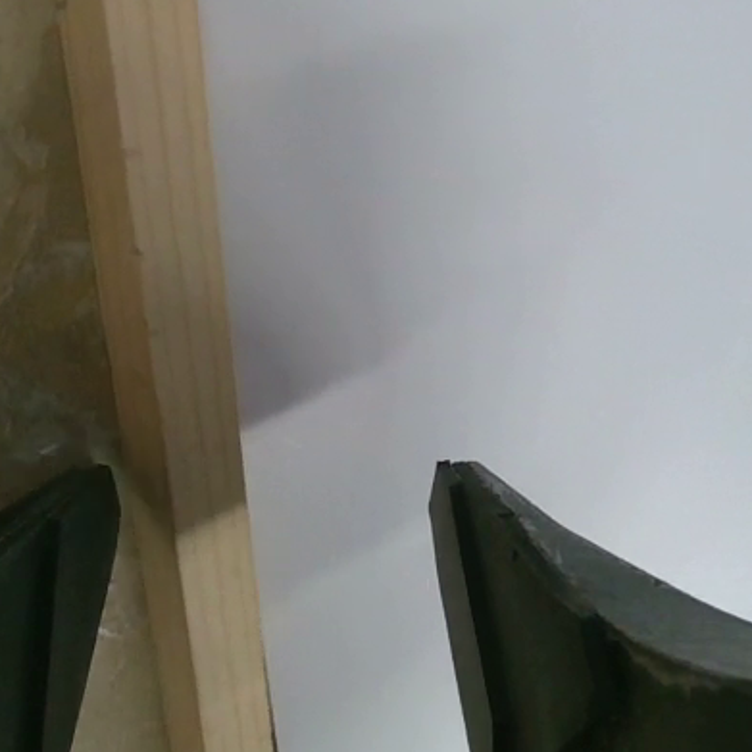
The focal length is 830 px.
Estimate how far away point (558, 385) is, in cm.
22.1
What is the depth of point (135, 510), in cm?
15.5
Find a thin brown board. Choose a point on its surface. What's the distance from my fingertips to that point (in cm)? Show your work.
Where the fingertips would meet: pixel (274, 481), depth ≈ 14.8 cm
Thin brown board: pixel (212, 706), depth ≈ 15.7 cm
Forward = object depth − fingertip depth = 15.7 − 14.8 = 0.9 cm
Right of the fingertips ≈ -1.3 cm
Down from the fingertips ≈ 4.5 cm
Straight-line distance = √(forward² + right² + down²) = √(0.9² + (-1.3)² + 4.5²) = 4.8 cm
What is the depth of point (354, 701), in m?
0.208
